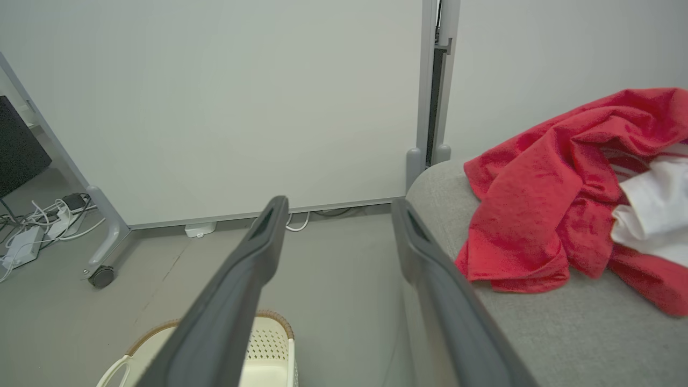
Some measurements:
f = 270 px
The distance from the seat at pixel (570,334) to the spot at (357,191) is 0.621 m.
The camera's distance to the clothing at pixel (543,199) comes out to 0.215 m.
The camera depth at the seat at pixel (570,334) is 0.193 m.
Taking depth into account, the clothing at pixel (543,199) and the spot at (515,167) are 0.039 m apart.
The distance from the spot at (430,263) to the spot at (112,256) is 1.087 m.
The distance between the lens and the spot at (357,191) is 0.790 m.
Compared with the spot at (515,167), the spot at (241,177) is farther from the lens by 0.508 m.
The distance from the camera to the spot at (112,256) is 0.824 m.
